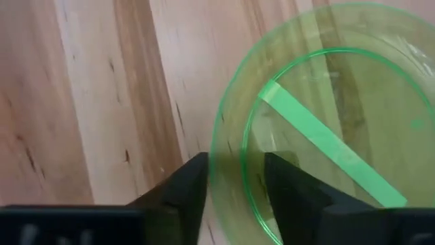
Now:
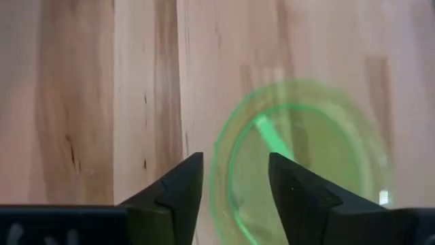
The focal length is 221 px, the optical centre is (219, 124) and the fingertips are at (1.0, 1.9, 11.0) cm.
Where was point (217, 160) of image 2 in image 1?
[224, 134]
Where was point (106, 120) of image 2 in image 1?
[64, 105]
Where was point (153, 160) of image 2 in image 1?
[136, 148]
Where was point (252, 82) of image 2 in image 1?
[263, 17]
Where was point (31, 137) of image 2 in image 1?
out of view
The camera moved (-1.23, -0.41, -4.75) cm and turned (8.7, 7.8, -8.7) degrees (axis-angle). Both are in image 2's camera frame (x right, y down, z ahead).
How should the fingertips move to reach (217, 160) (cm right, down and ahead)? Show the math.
Same point in image 1: (224, 134)
Lens distortion: small
Without the rotation = (224, 134) rotated by (-8.7, -7.8, 8.7) degrees = (189, 167)
Parallax in x = 189 − 217 = -28 px
Pixels from centre = 189 − 219 = -30 px
Depth = (focal length × move right − pixels from centre × move ahead) ÷ parallax = (221 × (-1.23) − (-30) × (-4.75)) ÷ (-28) = (-271.83 − 142.5) ÷ (-28) = -414.33 ÷ (-28) = 14.8 cm
Right of the camera = (x − centre x) × depth ÷ focal length = (217 − 219) × 14.8 ÷ 221 = -0.1 cm
Down from the camera = (y − centre y) × depth ÷ focal length = (160 − 124) × 14.8 ÷ 221 = 2.4 cm
From the fingertips = (right, down, depth) − fingertips = (-0.1, 2.4, 14.8) − (1.0, 1.9, 11.0) = (-1.1, 0.5, 3.8) cm
Between the fingers? no
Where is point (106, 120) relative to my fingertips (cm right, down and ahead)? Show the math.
Same point in image 1: (64, 105)
Lens distortion: small
Without the rotation = (64, 105) rotated by (-8.7, -7.8, 8.7) degrees = (19, 110)
Parallax in x = 19 − 106 = -87 px
Pixels from centre = 19 − 219 = -200 px
Depth = (focal length × move right − pixels from centre × move ahead) ÷ parallax = (221 × (-1.23) − (-200) × (-4.75)) ÷ (-87) = (-271.83 − 950) ÷ (-87) = -1221.83 ÷ (-87) = 14.0 cm
Right of the camera = (x − centre x) × depth ÷ focal length = (106 − 219) × 14.0 ÷ 221 = -7.2 cm
Down from the camera = (y − centre y) × depth ÷ focal length = (120 − 124) × 14.0 ÷ 221 = -0.3 cm
From the fingertips = (right, down, depth) − fingertips = (-7.2, -0.3, 14.0) − (1.0, 1.9, 11.0) = (-8.2, -2.2, 3.0) cm
Between the fingers? no
